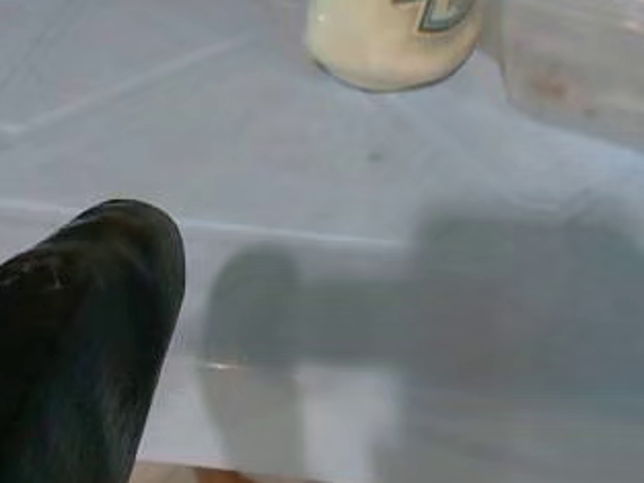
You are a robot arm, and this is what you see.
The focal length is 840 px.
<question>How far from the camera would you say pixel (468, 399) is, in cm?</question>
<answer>17.0 centimetres</answer>
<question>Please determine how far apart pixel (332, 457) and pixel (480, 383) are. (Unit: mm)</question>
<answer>37 millimetres</answer>
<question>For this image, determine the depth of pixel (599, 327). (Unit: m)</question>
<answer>0.176 metres</answer>
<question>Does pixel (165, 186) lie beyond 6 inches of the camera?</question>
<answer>yes</answer>
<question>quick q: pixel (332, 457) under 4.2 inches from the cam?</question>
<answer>no</answer>
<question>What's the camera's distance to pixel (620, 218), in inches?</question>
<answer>7.8 inches</answer>
